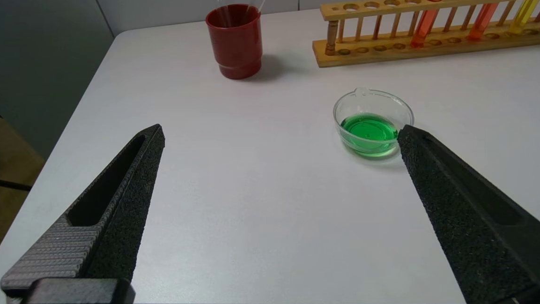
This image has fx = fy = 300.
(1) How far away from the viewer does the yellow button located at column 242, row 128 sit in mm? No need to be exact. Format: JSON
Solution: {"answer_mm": null}
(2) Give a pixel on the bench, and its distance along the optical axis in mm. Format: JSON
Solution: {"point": [250, 202], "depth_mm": 332}
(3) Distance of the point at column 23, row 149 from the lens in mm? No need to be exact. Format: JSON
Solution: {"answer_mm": 1476}
